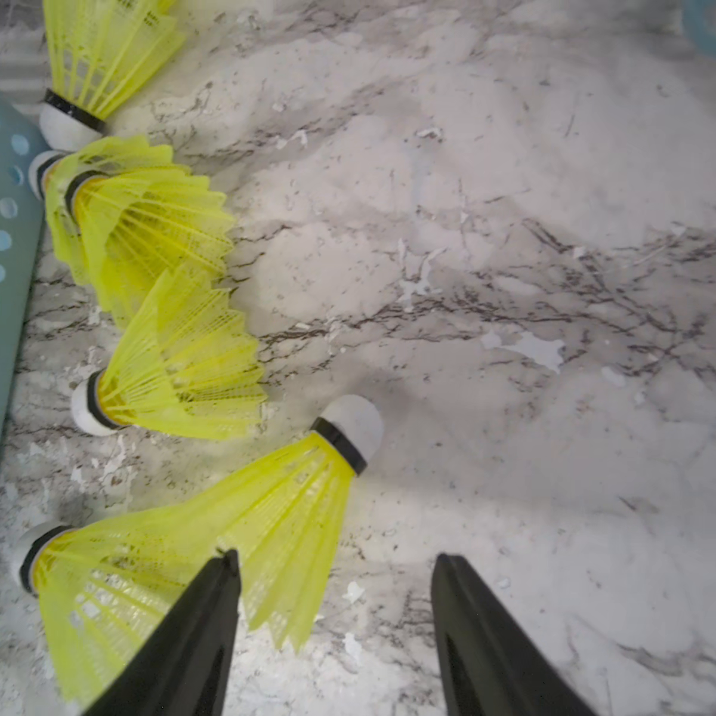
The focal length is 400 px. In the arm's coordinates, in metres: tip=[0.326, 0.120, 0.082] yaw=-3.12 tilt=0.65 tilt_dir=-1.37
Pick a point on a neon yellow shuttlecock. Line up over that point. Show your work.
Neon yellow shuttlecock: at (113, 40)
Spot straight below the gripper: (350, 516)
Offset right in the picture ≈ -0.107 m
Offset up in the picture ≈ 0.199 m
Picture right, in the arm's axes = (cos(yaw), sin(yaw)) = (cos(-3.12), sin(-3.12)) = (-1.000, -0.022)
Picture up, in the arm's axes = (-sin(yaw), cos(yaw)) = (0.022, -1.000)
Move = offset right × picture right + offset up × picture up = -0.107 × (-1.000, -0.022) + 0.199 × (0.022, -1.000) = (0.111, -0.197) m
New position = tip + move = (0.326, 0.120) + (0.111, -0.197) = (0.437, -0.077) m
Distance to move = √(0.111² + (-0.197)²) = 0.226 m
Lined up before moving (within 0.02 m)? 0.226 ≥ 0.02, so no
